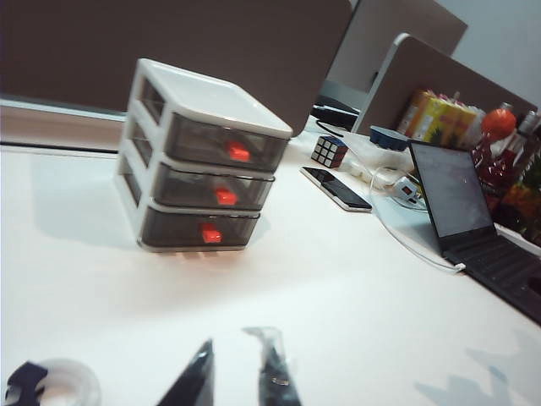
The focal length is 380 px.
Can you estimate how far the tape located at 51,385 is from the laptop located at 461,199?
[A] 1.286m
[B] 0.779m

[B]

Figure out whether pixel 226,37 or the laptop located at 461,199 is nearer the camera.
[A] pixel 226,37
[B] the laptop located at 461,199

[A]

Find out if the phone located at 337,189 is farther than 1m from the camera
[A] No
[B] Yes

[A]

distance from camera to pixel 143,306?
[A] 0.184m
[B] 0.340m
[C] 0.628m

[B]

Looking at this photo, what's the depth of the drawer located at 204,157?
[A] 0.383m
[B] 0.175m

[A]

Looking at this photo, would you say pixel 449,113 is nearer to the camera than the tape located at 51,385?
[A] Yes
[B] No

[B]

Work out whether pixel 521,354 or pixel 134,255 is the more distant one.
[A] pixel 521,354
[B] pixel 134,255

[A]

